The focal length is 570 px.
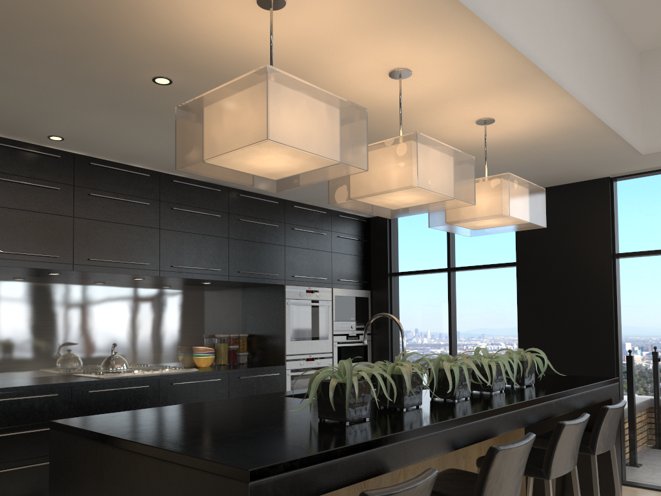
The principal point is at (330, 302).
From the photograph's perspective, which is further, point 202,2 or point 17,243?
point 17,243

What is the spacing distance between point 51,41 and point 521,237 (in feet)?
14.5

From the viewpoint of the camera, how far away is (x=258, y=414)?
2.28 metres

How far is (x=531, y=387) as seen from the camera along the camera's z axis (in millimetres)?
3196

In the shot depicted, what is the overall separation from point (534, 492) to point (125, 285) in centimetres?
384

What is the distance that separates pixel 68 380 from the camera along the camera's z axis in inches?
169

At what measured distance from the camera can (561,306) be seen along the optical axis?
5354mm

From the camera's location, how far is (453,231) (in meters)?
3.86

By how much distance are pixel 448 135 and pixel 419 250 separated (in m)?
2.64

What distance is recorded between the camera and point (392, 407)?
2441 mm

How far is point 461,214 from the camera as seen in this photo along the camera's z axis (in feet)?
11.4

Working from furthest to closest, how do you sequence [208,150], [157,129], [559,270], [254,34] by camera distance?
[559,270], [157,129], [254,34], [208,150]

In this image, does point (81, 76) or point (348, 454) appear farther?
point (81, 76)

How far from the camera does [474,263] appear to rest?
6071 mm

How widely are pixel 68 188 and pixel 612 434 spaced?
13.2ft

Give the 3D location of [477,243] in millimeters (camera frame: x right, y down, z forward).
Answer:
(1566, -624, 6050)

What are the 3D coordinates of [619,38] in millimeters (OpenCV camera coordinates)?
(2063, -1886, 4070)

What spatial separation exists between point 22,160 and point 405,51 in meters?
2.79

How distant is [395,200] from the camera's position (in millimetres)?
2971

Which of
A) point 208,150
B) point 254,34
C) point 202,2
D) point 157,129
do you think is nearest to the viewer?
point 208,150

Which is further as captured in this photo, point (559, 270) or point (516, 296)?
point (516, 296)

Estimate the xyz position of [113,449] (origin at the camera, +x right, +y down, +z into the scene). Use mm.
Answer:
(-702, 475, 1848)

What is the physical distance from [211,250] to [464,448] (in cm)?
290
